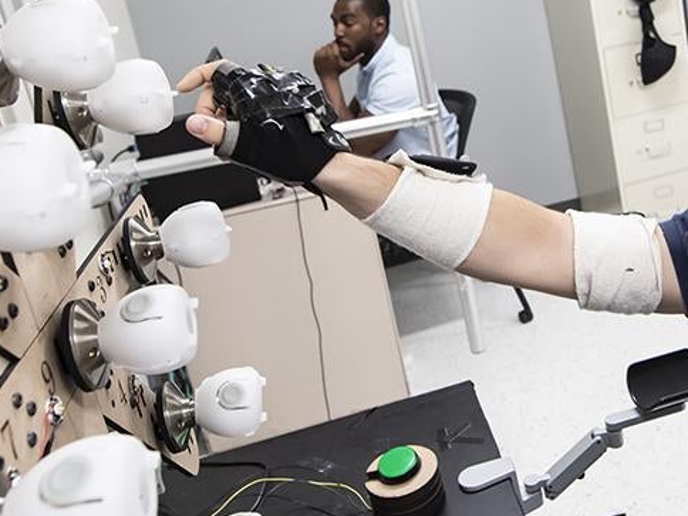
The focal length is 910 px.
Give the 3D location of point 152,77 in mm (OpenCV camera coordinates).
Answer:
(-168, -163, 858)

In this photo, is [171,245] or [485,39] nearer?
[171,245]

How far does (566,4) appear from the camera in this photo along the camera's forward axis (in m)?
3.66

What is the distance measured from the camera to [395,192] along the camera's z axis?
110 cm

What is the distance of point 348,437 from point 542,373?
170cm

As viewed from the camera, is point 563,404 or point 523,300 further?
point 523,300

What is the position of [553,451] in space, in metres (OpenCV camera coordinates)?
(0.57, 0.52, 2.38)

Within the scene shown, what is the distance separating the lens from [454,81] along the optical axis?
402 cm

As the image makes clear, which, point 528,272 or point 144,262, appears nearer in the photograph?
point 144,262

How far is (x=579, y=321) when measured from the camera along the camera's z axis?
10.3ft

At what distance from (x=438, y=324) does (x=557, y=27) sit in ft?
4.75

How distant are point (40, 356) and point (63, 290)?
9 centimetres

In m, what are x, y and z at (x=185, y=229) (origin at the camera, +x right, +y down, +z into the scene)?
(-0.15, -0.03, 0.95)

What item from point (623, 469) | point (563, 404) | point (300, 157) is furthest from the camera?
point (563, 404)

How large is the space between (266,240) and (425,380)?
79 cm

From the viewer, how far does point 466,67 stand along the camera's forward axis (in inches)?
157

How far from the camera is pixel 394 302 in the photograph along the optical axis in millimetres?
3740

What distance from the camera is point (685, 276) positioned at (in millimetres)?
1174

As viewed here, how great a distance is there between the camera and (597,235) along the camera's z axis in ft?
3.90

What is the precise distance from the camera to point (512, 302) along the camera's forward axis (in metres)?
3.44

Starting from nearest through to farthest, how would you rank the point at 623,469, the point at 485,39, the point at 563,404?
the point at 623,469 < the point at 563,404 < the point at 485,39

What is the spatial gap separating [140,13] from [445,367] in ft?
6.40

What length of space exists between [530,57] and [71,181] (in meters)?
3.69
